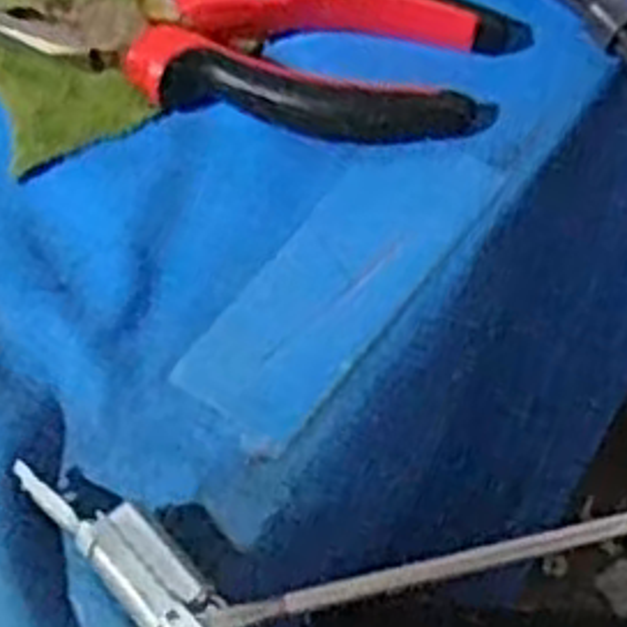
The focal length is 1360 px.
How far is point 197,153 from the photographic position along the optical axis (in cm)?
42.3

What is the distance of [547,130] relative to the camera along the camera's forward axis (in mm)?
419

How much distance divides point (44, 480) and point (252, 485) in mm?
56

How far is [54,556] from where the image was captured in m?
0.359

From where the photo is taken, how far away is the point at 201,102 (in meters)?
0.424

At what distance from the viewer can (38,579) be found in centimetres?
35.5

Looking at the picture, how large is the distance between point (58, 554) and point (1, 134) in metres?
0.141

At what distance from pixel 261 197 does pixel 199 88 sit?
39mm

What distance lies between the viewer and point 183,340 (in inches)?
15.41

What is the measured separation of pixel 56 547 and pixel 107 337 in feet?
0.203

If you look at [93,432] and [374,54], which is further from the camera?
[374,54]

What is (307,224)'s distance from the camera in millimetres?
409

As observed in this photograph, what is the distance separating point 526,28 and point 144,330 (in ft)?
0.514

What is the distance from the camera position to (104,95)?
0.428 meters

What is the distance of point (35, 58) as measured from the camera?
0.433 metres

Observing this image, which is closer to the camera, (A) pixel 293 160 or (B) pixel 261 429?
(B) pixel 261 429

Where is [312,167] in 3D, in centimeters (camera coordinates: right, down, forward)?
(0.0, -4.5, 41.7)

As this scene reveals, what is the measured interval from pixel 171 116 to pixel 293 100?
0.131ft

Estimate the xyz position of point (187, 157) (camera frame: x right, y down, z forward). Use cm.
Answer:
(-3.9, -4.8, 42.3)

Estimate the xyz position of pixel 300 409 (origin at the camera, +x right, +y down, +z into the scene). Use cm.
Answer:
(-0.4, 2.7, 37.7)
